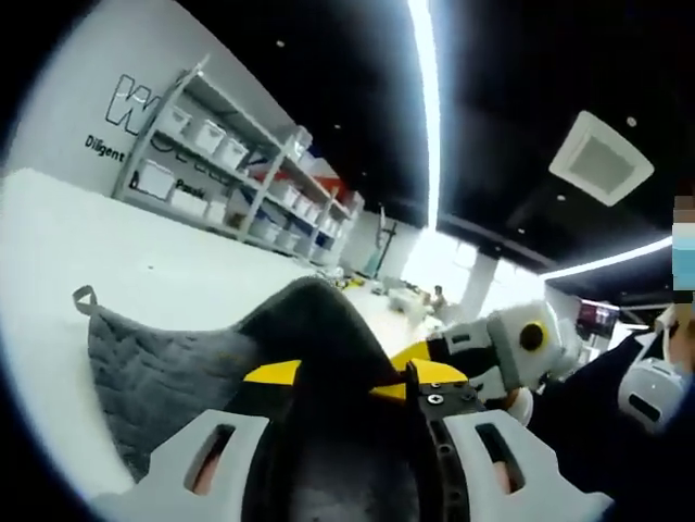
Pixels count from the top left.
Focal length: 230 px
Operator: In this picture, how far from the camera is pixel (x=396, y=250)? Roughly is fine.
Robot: about 631 cm
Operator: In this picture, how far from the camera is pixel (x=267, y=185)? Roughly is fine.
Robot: about 240 cm
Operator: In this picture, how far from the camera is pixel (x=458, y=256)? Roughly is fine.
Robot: about 559 cm
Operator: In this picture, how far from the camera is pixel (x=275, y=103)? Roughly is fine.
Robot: about 262 cm
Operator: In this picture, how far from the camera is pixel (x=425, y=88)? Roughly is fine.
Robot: about 157 cm
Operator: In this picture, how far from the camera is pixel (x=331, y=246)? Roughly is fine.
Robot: about 519 cm
